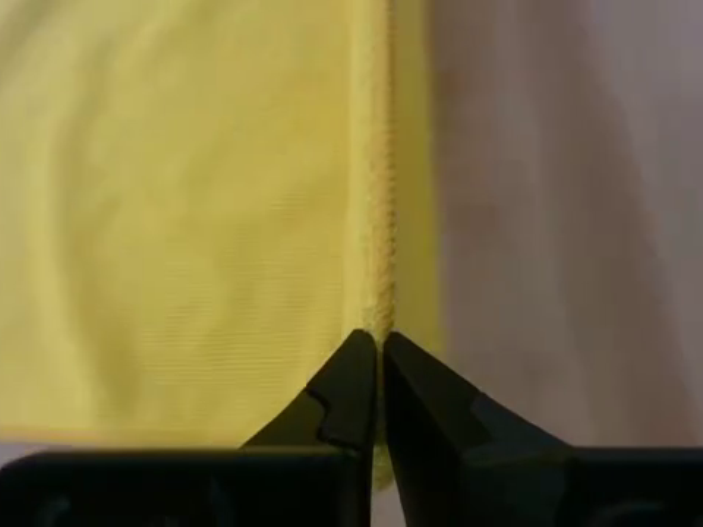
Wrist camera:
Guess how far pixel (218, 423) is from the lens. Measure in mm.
177 millimetres

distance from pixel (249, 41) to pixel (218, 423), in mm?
172 millimetres

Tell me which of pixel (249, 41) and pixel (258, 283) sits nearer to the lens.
pixel (258, 283)

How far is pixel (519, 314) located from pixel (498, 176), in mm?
58 millimetres

